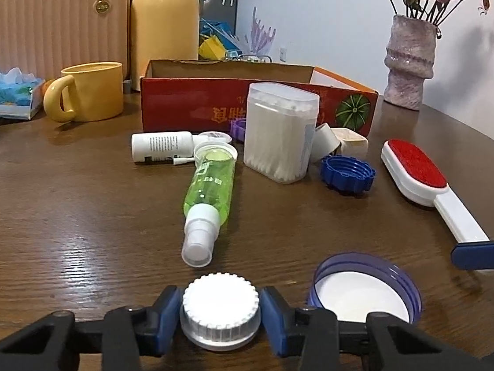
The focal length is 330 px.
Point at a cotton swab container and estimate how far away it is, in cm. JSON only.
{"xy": [280, 120], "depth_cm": 27.1}
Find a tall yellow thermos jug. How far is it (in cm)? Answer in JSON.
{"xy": [165, 11], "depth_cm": 51.8}
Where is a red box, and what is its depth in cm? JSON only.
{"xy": [190, 96], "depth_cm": 37.4}
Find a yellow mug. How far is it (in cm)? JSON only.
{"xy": [90, 90], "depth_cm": 41.0}
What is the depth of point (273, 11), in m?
1.951
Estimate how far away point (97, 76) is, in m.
0.404
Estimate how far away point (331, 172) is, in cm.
28.5
